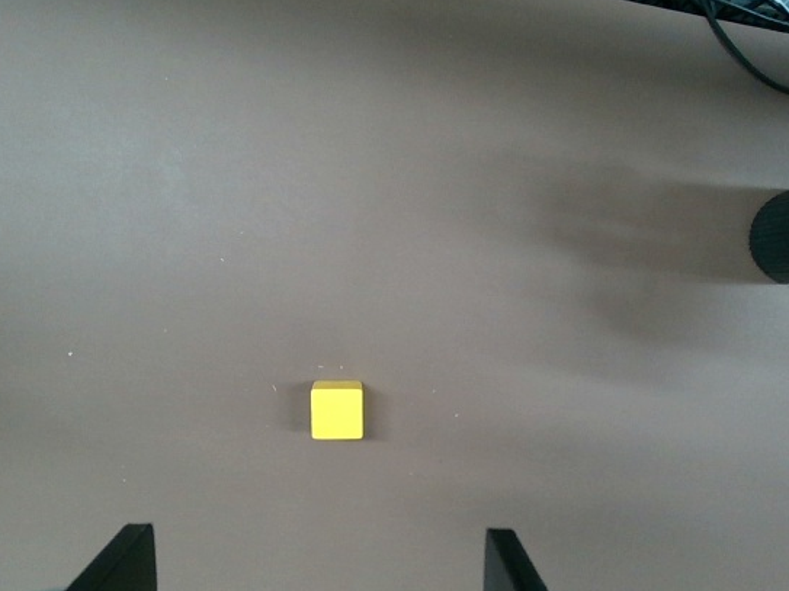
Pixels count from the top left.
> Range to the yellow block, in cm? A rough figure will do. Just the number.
54
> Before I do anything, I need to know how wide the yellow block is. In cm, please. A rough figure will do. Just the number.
5
